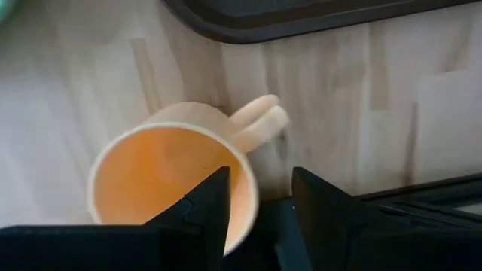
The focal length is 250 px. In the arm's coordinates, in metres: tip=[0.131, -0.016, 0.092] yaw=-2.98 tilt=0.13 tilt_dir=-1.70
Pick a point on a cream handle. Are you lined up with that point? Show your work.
Cream handle: at (260, 120)
Going straight down, the gripper lands at: (250, 133)
Error right in the picture ~ 0.000 m
Error up in the picture ~ 0.023 m
Picture right, in the arm's axes = (cos(yaw), sin(yaw)) = (cos(-2.98), sin(-2.98)) = (-0.987, -0.161)
Picture up, in the arm's axes = (-sin(yaw), cos(yaw)) = (0.161, -0.987)
Move = error right * picture right + error up * picture up = 0.000 * (-0.987, -0.161) + 0.023 * (0.161, -0.987) = (0.004, -0.023) m
Goal = tip + move = (0.131, -0.016) + (0.004, -0.023) = (0.135, -0.039) m
Length of the move = sqrt(0.004**2 + (-0.023)**2) = 0.023 m
Lined up (within 0.02 m)? 0.023 >= 0.02, so no
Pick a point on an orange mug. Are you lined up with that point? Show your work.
Orange mug: at (160, 159)
Going straight down, the gripper lands at: (250, 133)
Error right in the picture ~ -0.077 m
Error up in the picture ~ -0.020 m
Picture right, in the arm's axes = (cos(yaw), sin(yaw)) = (cos(-2.98), sin(-2.98)) = (-0.987, -0.161)
Picture up, in the arm's axes = (-sin(yaw), cos(yaw)) = (0.161, -0.987)
Move = error right * picture right + error up * picture up = -0.077 * (-0.987, -0.161) + (-0.020) * (0.161, -0.987) = (0.073, 0.032) m
Goal = tip + move = (0.131, -0.016) + (0.073, 0.032) = (0.204, 0.016) m
Length of the move = sqrt(0.073**2 + 0.032**2) = 0.080 m
Lined up (within 0.02 m)? 0.080 >= 0.02, so no
